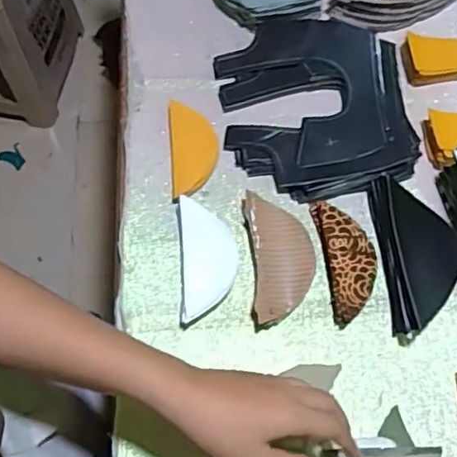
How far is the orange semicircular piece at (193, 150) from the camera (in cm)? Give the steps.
Opposite edges: (172, 99), (177, 198)
Actual size ≈ 10.1 cm
Apparent size = √((177 − 172)² + (198 − 99)²) = 99 px
Focal length ≈ 580 px
Distance from the camera = focal length × actual size / apparent size = 580 × 10.1 / 99 = 59.2 cm
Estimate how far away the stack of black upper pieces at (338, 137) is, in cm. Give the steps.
Opposite edges: (224, 141), (420, 141)
Actual size ≈ 20.7 cm
Apparent size = 420 − 224 = 196 px
Distance from the camera = focal length × actual size / apparent size = 580 × 20.7 / 196 = 61.3 cm
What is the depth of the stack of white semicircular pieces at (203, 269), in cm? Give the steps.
Opposite edges: (186, 195), (189, 325)
Actual size ≈ 12.1 cm
Apparent size = √((189 − 186)² + (325 − 195)²) = 130 px
Distance from the camera = focal length × actual size / apparent size = 580 × 12.1 / 130 = 54.0 cm
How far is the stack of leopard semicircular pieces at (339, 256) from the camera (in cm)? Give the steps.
Opposite edges: (320, 200), (348, 324)
Actual size ≈ 12.2 cm
Apparent size = √((348 − 320)² + (324 − 200)²) = 127 px
Distance from the camera = focal length × actual size / apparent size = 580 × 12.2 / 127 = 55.7 cm
